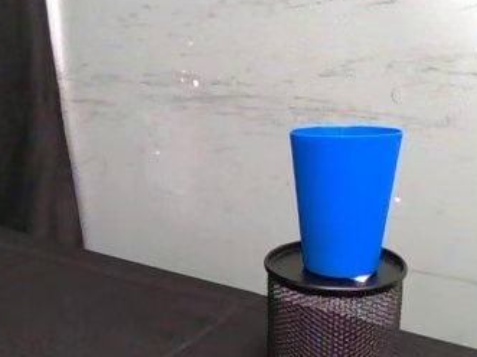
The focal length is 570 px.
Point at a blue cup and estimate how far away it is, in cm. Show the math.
Location: (343, 163)
Opposite edges: (297, 202), (389, 202)
Size in pixels = 389 - 297 = 92 px
Actual size: about 5.0 cm
Distance from the camera = focal length * actual size / size in pixels = 570 * 5.0 / 92 = 31.0 cm
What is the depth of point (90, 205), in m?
1.102
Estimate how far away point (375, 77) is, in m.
0.693
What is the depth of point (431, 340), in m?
0.448
